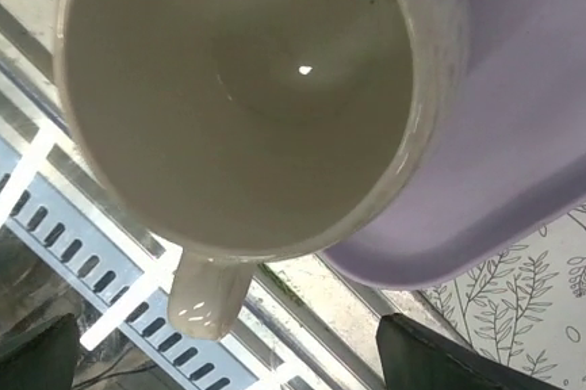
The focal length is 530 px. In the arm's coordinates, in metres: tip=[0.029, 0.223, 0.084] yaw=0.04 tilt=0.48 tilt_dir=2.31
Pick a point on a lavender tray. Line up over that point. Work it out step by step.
Lavender tray: at (552, 121)
Going straight down, the gripper lands at: (229, 324)
Offset right in the image: about 0.083 m
Offset up in the image: about 0.045 m
Image right, in the arm's axes = (cos(yaw), sin(yaw)) = (cos(0.04), sin(0.04)) = (0.999, 0.040)
Image up, in the arm's axes = (-sin(yaw), cos(yaw)) = (-0.040, 0.999)
Move = offset right * image right + offset up * image up = 0.083 * (0.999, 0.040) + 0.045 * (-0.040, 0.999) = (0.081, 0.048) m
Target = tip + move = (0.029, 0.223) + (0.081, 0.048) = (0.110, 0.271) m
Distance to move = sqrt(0.081^2 + 0.048^2) = 0.094 m
Lined up to begin with (within 0.02 m)? 0.094 >= 0.02, so no
